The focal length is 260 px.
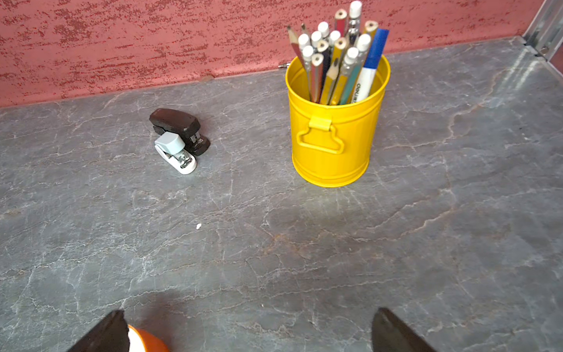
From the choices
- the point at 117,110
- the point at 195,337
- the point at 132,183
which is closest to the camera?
the point at 195,337

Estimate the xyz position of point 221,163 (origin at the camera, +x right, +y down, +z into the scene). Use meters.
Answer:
(-0.084, -0.017, 0.354)

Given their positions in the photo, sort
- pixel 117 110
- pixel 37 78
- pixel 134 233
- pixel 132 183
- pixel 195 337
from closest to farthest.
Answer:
pixel 195 337 < pixel 134 233 < pixel 132 183 < pixel 117 110 < pixel 37 78

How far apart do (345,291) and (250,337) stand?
0.10 metres

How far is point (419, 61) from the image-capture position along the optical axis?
432 millimetres

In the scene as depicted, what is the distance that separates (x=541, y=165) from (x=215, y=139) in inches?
14.75

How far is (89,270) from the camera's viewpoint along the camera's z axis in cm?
27.5

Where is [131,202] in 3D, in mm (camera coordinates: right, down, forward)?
(-203, 33, 328)

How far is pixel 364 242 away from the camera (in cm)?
27.8

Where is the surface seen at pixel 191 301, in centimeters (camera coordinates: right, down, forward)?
(-9.1, 11.7, 25.3)

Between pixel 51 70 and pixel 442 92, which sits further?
pixel 51 70

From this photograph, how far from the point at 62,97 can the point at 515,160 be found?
0.79 meters

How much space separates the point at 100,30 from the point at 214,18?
0.21 metres

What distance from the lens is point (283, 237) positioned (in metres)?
0.29

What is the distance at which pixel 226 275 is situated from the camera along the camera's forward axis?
266mm

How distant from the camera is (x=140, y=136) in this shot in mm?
402

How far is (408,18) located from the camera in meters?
0.45

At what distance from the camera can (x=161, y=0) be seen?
401mm

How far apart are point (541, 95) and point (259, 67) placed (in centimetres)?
39.4

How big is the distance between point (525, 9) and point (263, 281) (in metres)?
0.54

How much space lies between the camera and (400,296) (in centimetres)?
24.7

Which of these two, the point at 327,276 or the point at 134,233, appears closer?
the point at 327,276

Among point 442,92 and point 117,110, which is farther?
point 117,110
